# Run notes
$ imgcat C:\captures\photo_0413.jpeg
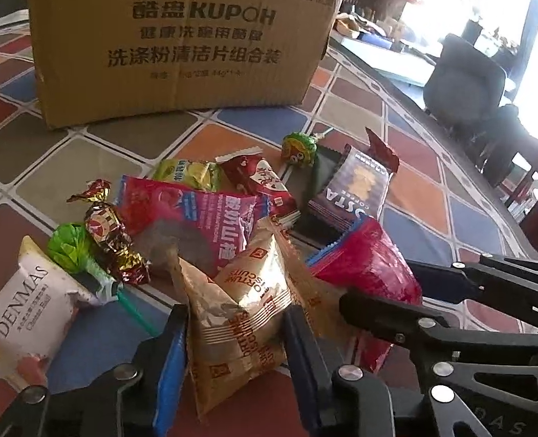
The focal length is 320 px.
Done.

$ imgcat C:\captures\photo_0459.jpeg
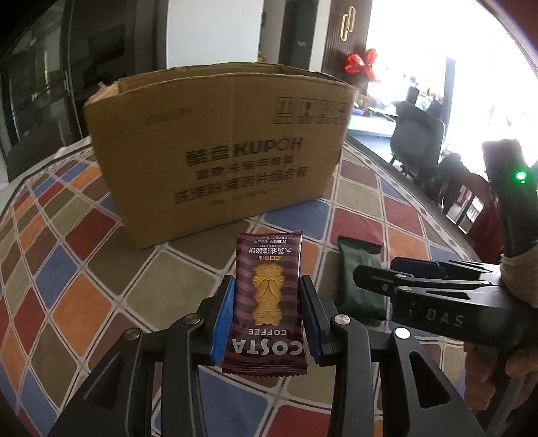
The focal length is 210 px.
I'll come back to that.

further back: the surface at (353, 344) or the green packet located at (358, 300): The green packet located at (358, 300).
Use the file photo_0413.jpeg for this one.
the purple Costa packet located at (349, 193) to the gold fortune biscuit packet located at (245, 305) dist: 4.8 inches.
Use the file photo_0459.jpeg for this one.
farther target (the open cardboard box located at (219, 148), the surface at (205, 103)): The open cardboard box located at (219, 148).
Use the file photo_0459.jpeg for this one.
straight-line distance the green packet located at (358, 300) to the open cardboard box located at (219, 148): 6.5 inches.
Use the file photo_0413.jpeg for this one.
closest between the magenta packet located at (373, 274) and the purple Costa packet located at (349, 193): The magenta packet.
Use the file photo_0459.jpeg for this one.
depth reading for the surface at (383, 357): 2.4 inches.
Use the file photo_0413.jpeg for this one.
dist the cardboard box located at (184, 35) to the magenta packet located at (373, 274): 7.3 inches.
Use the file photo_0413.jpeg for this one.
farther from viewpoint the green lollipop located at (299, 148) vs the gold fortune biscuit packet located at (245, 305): The green lollipop.
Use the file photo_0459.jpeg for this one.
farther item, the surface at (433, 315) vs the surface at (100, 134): The surface at (100, 134).
